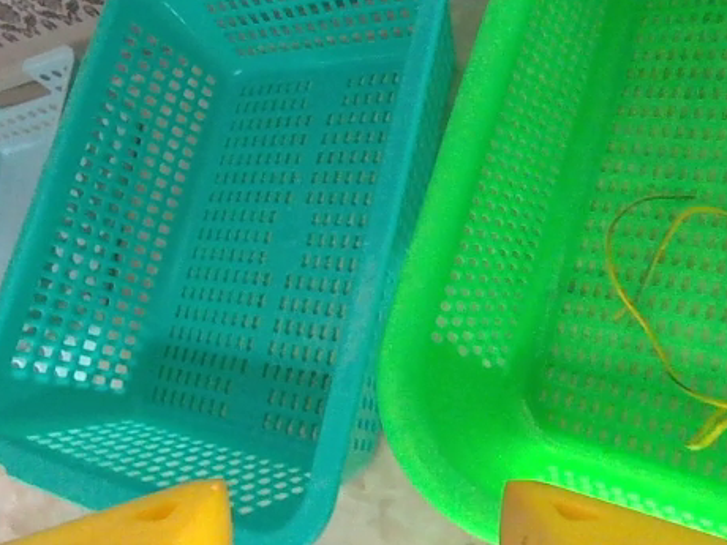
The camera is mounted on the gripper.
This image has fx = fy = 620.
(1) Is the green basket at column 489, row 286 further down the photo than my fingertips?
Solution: No.
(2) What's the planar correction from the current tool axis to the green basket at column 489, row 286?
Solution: Right by 6.1 centimetres, down by 6.2 centimetres.
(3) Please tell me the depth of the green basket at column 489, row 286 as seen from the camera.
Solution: 29.9 centimetres.
